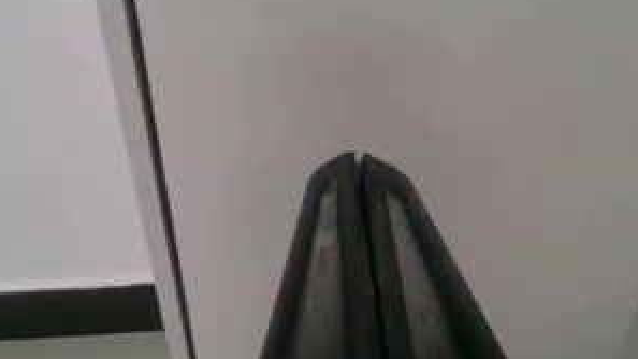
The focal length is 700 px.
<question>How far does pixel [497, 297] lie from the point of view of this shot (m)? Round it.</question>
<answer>0.37 m</answer>
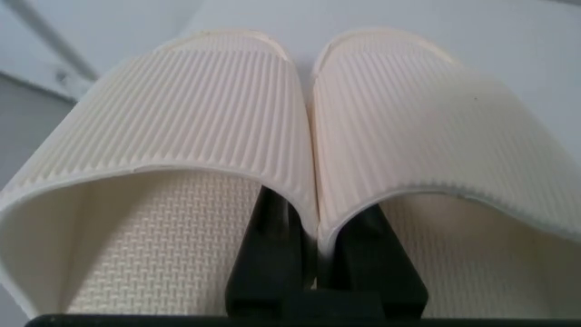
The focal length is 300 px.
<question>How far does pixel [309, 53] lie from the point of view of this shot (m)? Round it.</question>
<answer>0.29 m</answer>
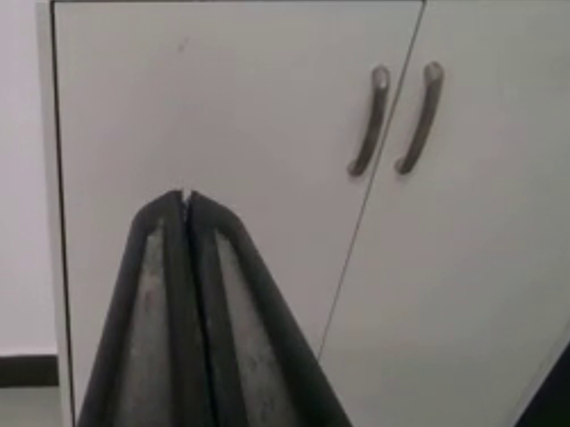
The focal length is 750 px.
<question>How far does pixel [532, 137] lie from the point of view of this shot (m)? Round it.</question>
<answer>0.68 m</answer>
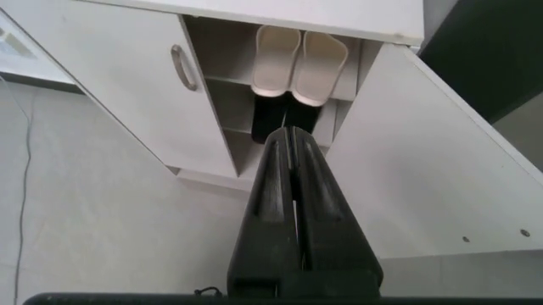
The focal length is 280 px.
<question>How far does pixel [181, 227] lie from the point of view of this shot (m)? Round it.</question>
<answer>1.11 m</answer>
